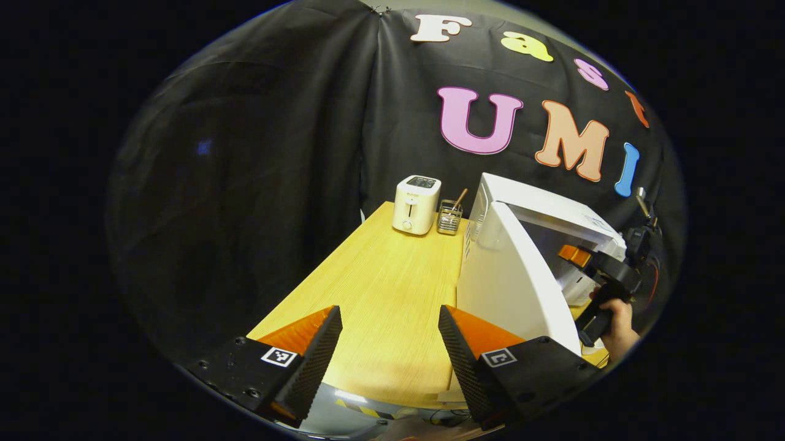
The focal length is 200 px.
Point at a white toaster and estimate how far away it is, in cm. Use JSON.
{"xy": [418, 188], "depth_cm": 59.2}
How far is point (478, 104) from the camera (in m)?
0.575
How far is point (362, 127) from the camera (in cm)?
75.0
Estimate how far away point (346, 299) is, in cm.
37.2
